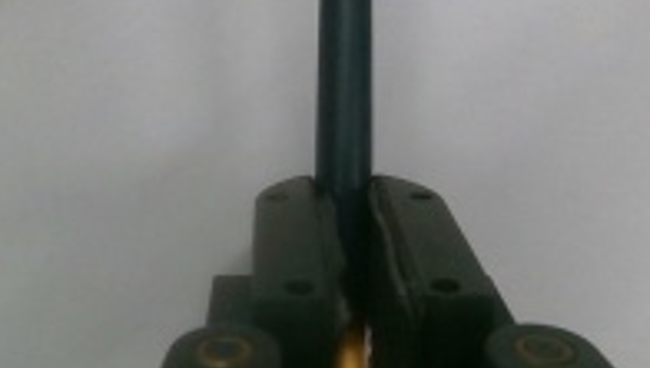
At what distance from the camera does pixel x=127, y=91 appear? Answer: I'd say 0.120m.
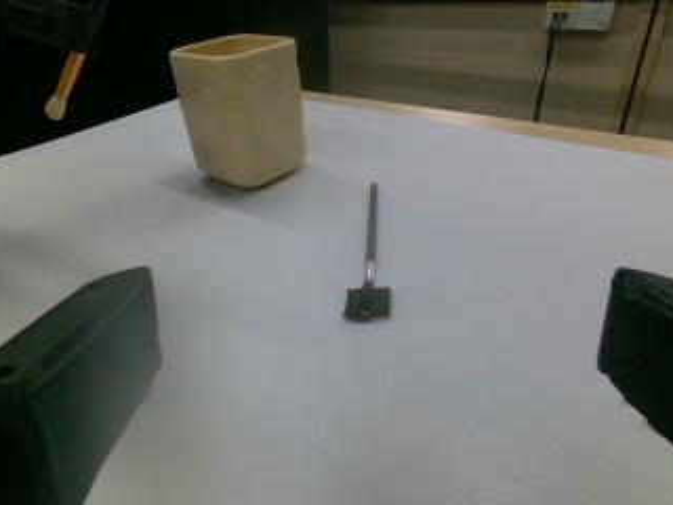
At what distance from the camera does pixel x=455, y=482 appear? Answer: I'd say 0.170m.
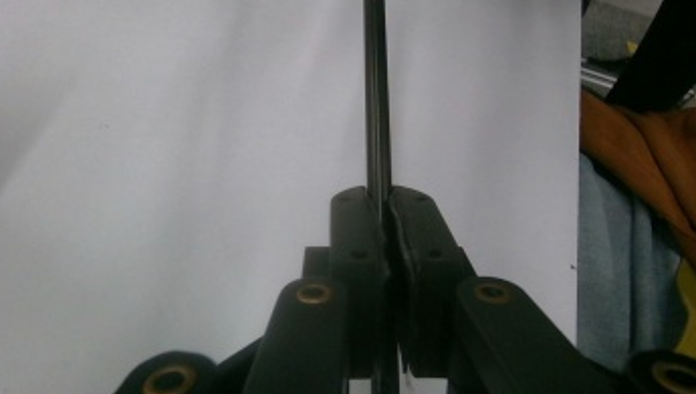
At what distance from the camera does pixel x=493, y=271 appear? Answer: I'd say 0.192m.
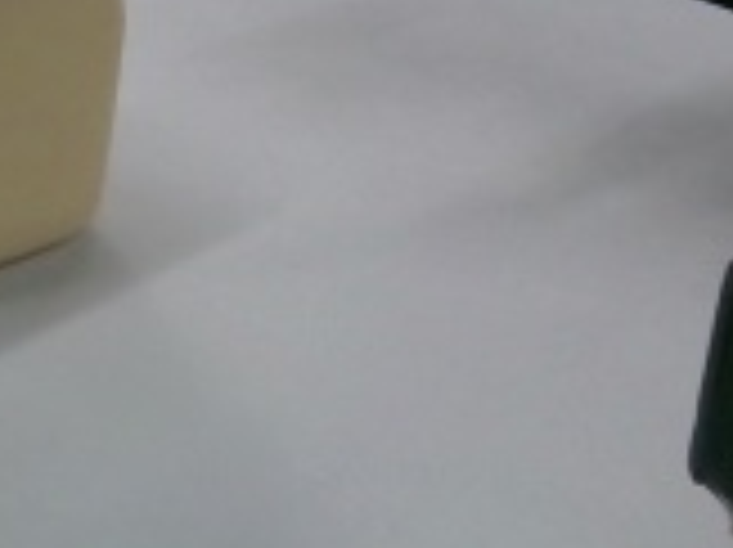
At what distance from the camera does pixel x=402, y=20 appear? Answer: I'd say 0.505m.
